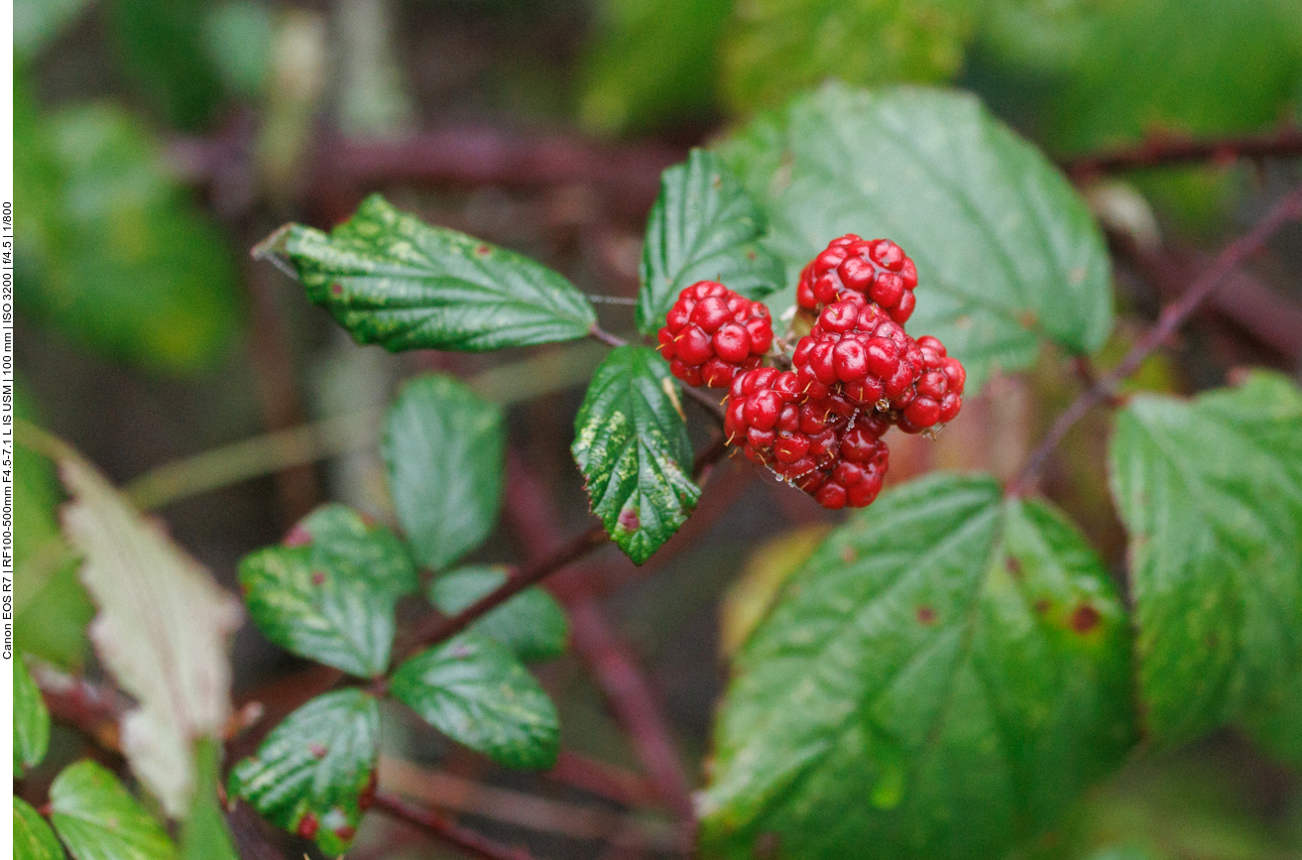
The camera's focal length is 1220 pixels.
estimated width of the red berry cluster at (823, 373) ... 0.030 metres
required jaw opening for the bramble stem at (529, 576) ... 0.002 metres
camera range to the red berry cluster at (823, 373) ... 0.116 metres
